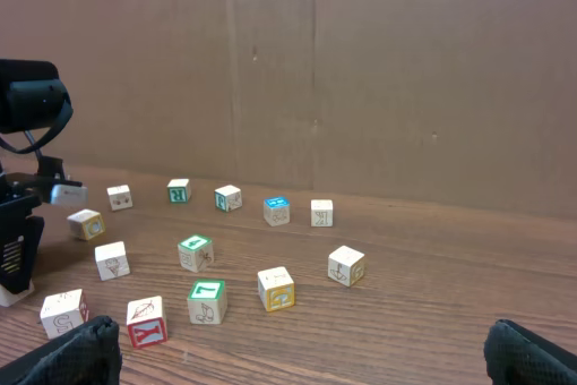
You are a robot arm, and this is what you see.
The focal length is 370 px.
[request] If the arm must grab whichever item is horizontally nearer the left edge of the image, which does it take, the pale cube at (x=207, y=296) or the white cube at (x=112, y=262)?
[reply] the white cube
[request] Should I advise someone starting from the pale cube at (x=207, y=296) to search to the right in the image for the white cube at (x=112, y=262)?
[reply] no
